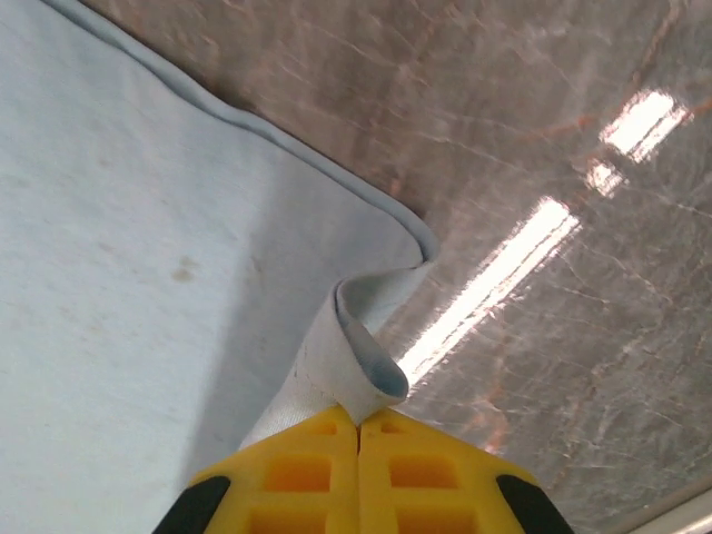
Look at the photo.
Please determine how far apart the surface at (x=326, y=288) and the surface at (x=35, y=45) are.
roughly 12.3 cm
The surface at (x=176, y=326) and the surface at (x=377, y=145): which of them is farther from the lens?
the surface at (x=176, y=326)
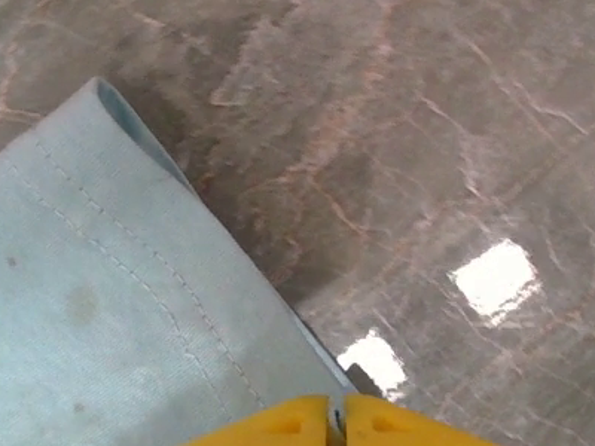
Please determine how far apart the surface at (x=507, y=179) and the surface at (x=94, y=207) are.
roughly 8.8 cm
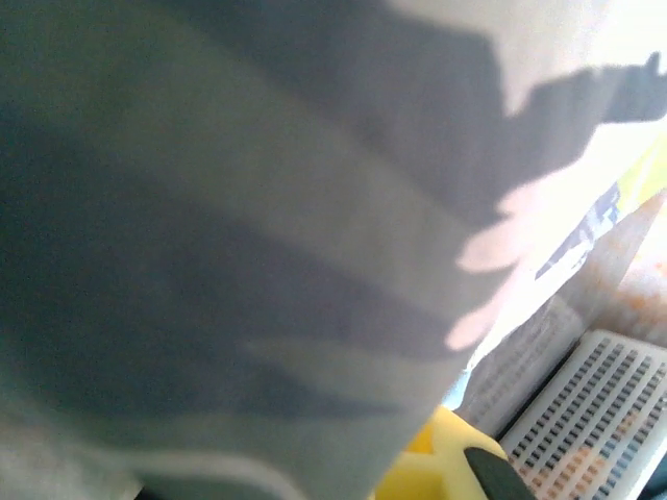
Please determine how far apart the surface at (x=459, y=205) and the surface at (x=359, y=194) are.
roughly 2.5 cm
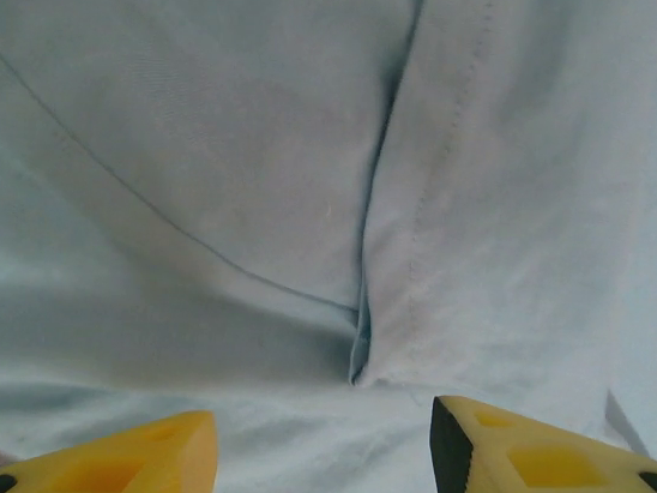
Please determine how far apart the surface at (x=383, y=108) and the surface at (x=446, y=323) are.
roughly 7.0 cm
